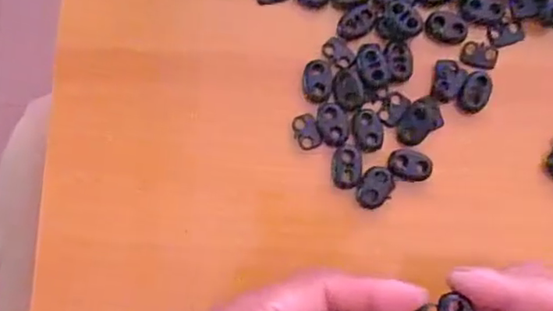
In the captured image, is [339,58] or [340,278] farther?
[339,58]

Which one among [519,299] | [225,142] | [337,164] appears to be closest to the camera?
[519,299]

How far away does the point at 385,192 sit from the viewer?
0.961 feet

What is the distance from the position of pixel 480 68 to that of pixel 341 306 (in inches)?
5.67

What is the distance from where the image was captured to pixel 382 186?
0.293 metres

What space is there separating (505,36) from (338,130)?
102mm

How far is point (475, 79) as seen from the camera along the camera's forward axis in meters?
0.298

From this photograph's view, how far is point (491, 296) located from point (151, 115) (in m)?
0.195

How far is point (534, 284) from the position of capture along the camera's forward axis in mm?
231

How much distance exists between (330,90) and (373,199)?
60 mm

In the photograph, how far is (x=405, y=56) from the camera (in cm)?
30.3

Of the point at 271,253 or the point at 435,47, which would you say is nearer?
the point at 435,47

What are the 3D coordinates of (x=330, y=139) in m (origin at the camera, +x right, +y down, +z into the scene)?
(0.028, -0.008, 0.300)

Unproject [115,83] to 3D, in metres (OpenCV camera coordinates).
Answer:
(-0.088, -0.040, 0.316)

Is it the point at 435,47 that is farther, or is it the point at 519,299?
the point at 435,47

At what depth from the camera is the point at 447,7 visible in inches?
12.00

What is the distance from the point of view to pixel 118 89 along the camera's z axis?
0.315 metres

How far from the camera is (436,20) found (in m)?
0.303

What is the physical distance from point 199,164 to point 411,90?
125 millimetres

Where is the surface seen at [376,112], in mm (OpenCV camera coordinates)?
(51, -22, 299)

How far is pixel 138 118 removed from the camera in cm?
32.0

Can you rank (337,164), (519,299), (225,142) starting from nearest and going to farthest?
(519,299) < (337,164) < (225,142)

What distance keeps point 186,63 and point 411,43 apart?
0.403ft
